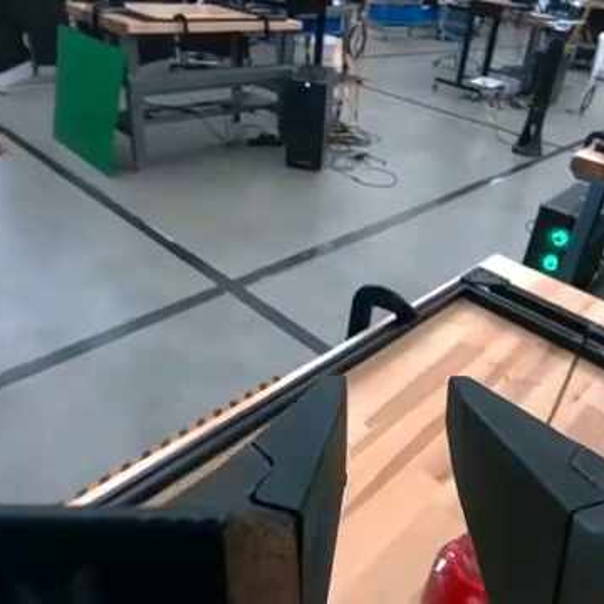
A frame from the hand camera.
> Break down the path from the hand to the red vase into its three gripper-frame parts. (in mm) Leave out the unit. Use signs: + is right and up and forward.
(46, -177, 135)
